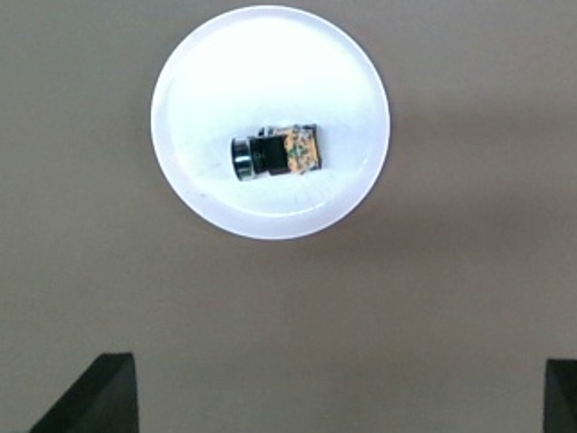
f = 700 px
Moving straight along its axis, the tool tip reaches the level of the white plate at (257, 67) after 392 mm.
The alignment correction needed for the white plate at (257, 67) in the tool frame is 91 mm to the left and 59 mm up.
